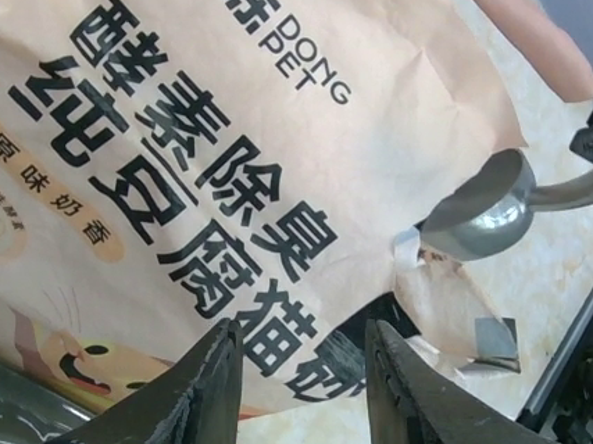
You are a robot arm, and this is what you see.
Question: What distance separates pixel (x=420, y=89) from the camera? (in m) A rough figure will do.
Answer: 0.20m

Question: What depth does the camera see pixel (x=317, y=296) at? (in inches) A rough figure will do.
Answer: 8in

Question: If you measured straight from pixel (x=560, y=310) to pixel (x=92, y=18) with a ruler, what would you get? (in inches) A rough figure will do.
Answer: 20in

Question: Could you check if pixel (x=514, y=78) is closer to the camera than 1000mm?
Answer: Yes

